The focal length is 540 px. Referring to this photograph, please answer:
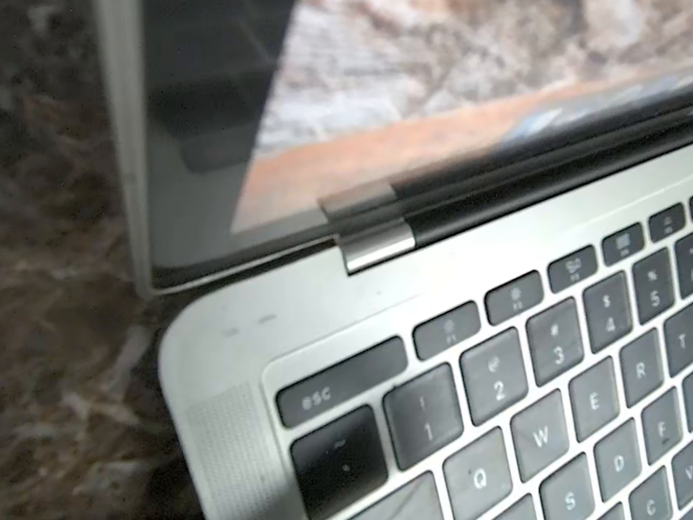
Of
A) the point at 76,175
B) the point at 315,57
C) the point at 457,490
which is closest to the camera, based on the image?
the point at 315,57

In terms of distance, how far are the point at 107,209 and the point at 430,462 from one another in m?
0.074

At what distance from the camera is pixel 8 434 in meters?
0.090

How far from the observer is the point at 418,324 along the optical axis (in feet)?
0.358

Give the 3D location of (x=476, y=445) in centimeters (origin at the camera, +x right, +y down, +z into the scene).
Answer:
(2.8, 3.7, 11.5)

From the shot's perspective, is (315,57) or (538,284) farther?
(538,284)

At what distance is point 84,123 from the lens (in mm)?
90

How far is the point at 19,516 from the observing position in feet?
0.299

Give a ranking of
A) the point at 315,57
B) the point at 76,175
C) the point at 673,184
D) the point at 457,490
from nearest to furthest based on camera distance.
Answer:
the point at 315,57, the point at 76,175, the point at 457,490, the point at 673,184

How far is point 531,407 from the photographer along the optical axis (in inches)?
4.77

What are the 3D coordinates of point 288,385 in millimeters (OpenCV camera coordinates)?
(-10, 21, 99)

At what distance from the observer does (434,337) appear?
11.1 cm

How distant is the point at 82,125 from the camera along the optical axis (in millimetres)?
90

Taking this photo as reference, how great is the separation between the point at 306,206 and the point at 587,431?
0.298 ft

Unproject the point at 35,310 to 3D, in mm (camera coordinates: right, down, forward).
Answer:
(-46, 7, 90)

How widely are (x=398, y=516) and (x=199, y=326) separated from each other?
5.3cm

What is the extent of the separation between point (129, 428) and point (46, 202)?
0.036m

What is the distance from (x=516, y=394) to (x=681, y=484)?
0.073 meters

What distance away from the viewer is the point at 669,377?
142mm

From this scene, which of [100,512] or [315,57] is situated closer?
[315,57]

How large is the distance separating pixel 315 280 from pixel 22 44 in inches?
2.15

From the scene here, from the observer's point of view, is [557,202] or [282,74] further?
[557,202]

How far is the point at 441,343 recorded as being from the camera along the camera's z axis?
11.1cm
